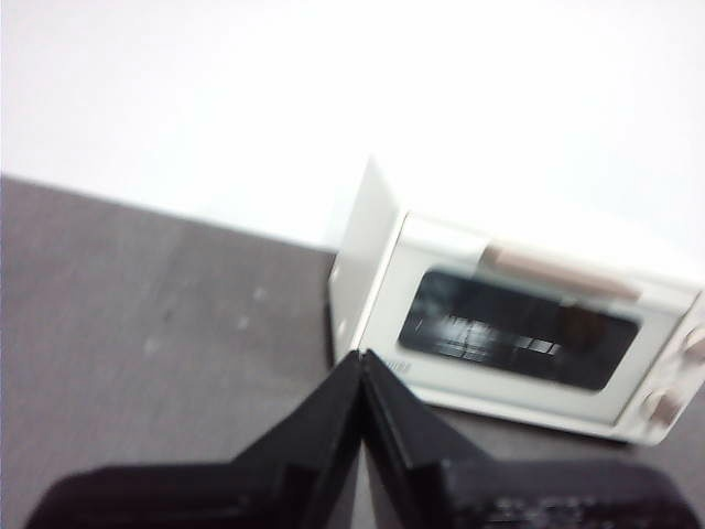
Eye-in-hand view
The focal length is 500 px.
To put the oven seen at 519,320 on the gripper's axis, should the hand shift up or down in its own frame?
Down
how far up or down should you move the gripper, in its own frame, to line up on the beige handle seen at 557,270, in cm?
Down by 8.0cm
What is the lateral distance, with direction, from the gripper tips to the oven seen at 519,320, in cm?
Right by 14.4cm
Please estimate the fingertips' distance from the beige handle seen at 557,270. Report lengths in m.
0.338m
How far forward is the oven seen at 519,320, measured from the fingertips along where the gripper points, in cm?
30.7cm
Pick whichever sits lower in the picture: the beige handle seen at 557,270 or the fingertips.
The fingertips
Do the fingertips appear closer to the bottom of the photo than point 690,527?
No
